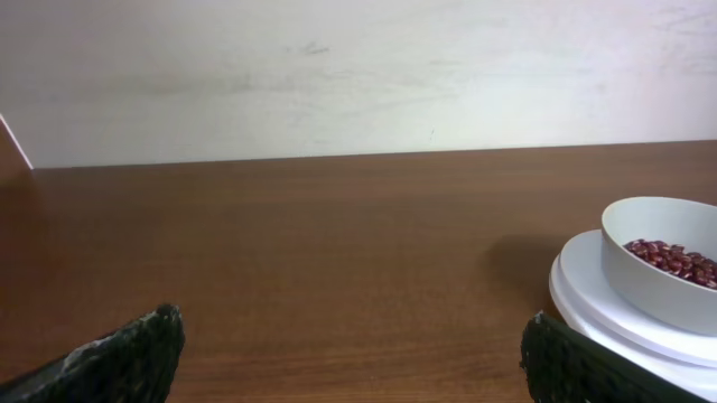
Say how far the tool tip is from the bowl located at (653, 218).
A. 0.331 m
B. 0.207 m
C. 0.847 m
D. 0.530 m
A
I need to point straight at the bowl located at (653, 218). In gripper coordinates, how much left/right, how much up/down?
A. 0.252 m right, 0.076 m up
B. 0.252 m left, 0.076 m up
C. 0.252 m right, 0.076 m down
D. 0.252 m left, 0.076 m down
C
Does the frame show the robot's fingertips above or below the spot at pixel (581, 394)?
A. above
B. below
A
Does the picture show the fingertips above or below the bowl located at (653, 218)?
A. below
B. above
A
